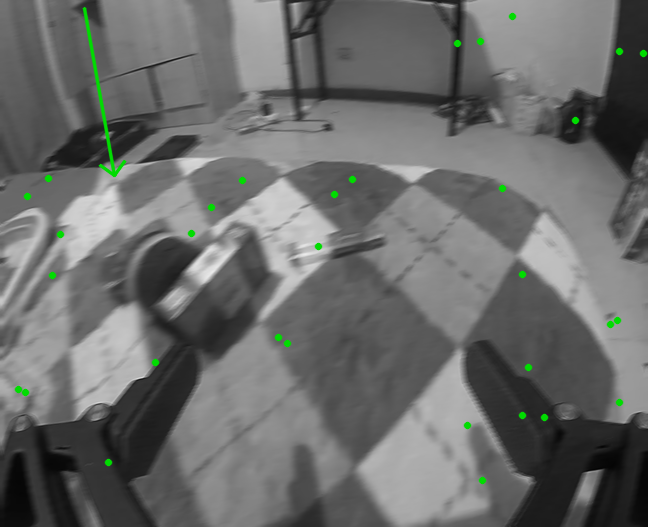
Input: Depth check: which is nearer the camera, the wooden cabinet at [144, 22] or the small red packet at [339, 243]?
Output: The small red packet
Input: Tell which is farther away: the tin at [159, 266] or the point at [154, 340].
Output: The point at [154, 340]
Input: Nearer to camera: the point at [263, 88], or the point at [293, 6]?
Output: The point at [293, 6]
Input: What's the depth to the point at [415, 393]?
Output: 8.4 inches
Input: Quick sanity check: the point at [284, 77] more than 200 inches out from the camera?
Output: No
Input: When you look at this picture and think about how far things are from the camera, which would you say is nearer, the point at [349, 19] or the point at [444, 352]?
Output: The point at [444, 352]
